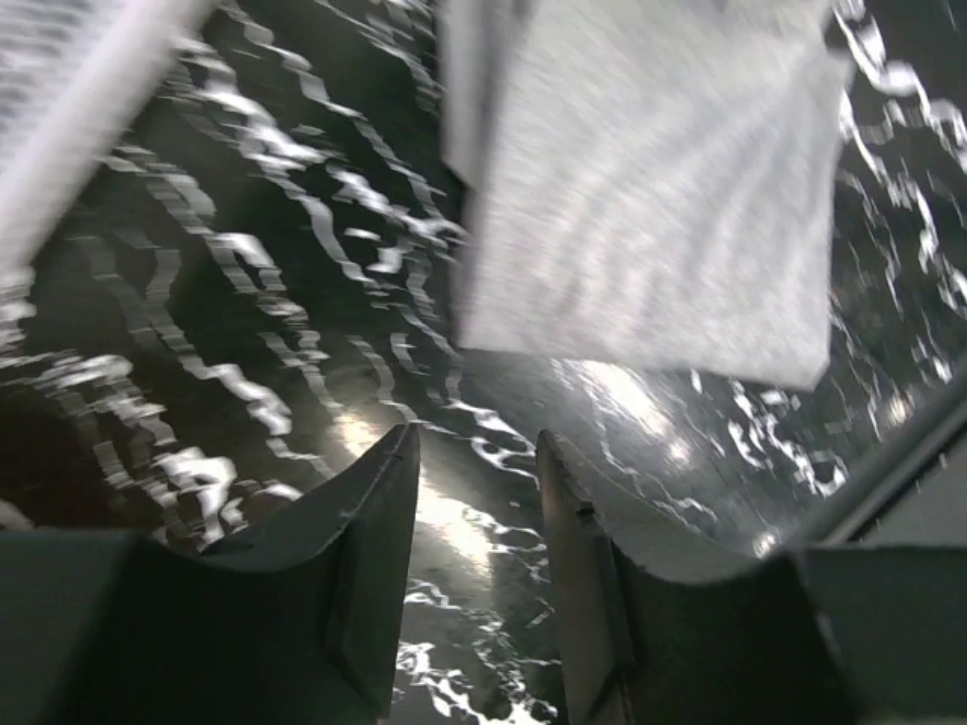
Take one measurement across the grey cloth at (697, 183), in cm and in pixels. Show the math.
True size ≈ 20.2 cm
Edges: (474, 164), (831, 195)
Apparent size = sqrt((831 - 474)^2 + (195 - 164)^2) = 358 px
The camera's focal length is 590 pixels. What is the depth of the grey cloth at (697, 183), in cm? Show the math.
Depth = focal length * true size / apparent size = 590 * 20.2 / 358 = 33.3 cm
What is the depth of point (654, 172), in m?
0.332
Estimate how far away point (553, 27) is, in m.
0.299
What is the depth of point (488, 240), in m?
0.318
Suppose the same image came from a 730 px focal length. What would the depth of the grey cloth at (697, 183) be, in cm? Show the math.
Depth = focal length * true size / apparent size = 730 * 20.2 / 358 = 41.2 cm
